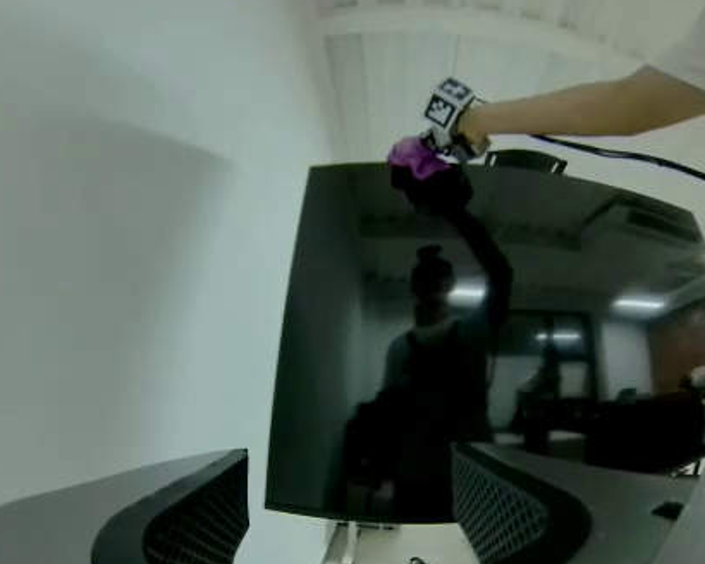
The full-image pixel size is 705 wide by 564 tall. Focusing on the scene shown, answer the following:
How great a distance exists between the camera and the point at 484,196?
52.9 cm

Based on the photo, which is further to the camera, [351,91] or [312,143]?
[351,91]

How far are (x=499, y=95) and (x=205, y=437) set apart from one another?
2250mm

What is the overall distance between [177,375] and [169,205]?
27.0 centimetres

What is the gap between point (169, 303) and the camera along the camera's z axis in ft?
1.179

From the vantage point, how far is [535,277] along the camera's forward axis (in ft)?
1.401

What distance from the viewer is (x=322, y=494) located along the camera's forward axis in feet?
1.030

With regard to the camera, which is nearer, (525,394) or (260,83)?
(525,394)

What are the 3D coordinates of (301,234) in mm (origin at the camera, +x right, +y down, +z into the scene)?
(-105, -99, 537)

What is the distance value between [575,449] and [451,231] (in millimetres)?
449

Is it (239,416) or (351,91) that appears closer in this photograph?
(239,416)

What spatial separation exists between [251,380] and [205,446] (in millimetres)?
195

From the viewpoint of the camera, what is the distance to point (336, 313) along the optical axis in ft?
1.471

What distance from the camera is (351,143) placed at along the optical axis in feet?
6.369

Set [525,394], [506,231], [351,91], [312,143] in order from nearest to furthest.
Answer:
[525,394] < [506,231] < [312,143] < [351,91]

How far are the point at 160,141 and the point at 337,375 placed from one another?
0.464 metres

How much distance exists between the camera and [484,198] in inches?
20.75

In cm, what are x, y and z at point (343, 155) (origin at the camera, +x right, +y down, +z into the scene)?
(-7.0, -89.7, 178.2)

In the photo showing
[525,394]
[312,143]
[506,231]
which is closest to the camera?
[525,394]

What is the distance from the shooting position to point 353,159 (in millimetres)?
2077

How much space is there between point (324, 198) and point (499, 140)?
6.228ft

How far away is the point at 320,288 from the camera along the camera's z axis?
0.476m

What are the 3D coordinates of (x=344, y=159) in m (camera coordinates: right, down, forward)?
(-0.060, -0.911, 1.864)
